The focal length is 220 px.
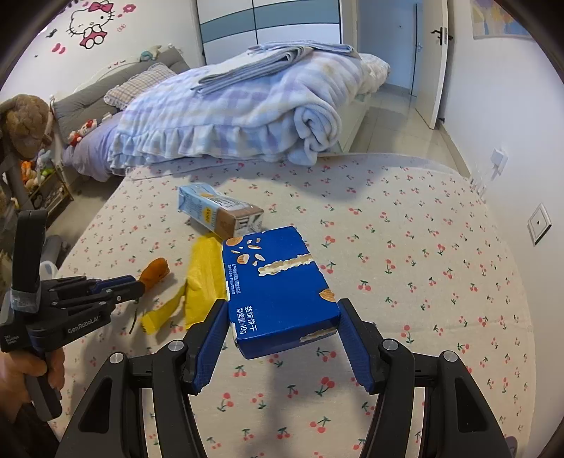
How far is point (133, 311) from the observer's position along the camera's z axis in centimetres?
21.0

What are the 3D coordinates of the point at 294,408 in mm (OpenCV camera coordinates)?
(9, 134, 146)

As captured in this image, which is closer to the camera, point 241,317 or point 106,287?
point 241,317

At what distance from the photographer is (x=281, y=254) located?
14.6cm

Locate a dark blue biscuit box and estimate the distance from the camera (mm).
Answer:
(271,278), 129 mm

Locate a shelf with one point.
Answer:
(51, 189)

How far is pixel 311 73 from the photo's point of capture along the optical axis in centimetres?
21.7

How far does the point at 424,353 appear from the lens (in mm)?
158

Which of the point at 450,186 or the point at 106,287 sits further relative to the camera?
the point at 450,186

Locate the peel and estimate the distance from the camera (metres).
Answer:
(155, 270), 0.219 metres

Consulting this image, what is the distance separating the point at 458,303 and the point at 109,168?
49.11 inches

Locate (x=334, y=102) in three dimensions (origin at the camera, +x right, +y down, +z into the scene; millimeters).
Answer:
(65, -188, 230)

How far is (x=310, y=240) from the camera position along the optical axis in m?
0.256

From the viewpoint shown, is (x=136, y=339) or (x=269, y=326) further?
(x=136, y=339)

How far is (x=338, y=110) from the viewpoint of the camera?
240 mm

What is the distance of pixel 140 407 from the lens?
50 millimetres

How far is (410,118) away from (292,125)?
2045mm

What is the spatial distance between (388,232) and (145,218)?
1.227 feet

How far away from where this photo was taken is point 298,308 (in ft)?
0.365

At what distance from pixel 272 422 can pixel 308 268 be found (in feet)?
0.445
